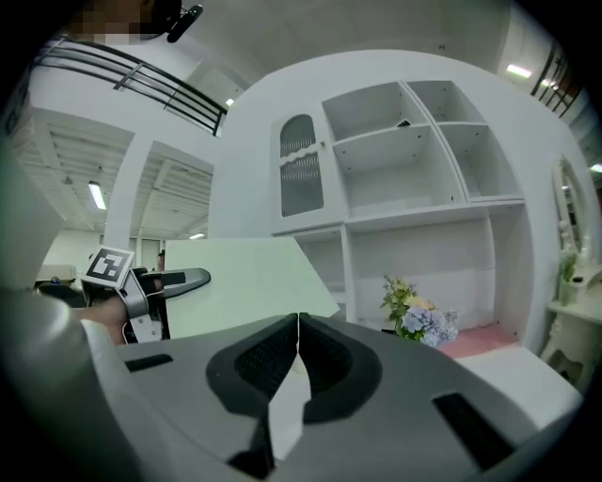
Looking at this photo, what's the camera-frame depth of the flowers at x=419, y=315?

About 0.255 m.

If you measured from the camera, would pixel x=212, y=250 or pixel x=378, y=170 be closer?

It looks like pixel x=212, y=250 is nearer.

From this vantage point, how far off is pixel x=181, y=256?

Maybe 0.205 m.

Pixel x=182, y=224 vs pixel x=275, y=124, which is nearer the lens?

That would be pixel x=275, y=124.

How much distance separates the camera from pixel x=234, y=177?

1.153 m, roughly.

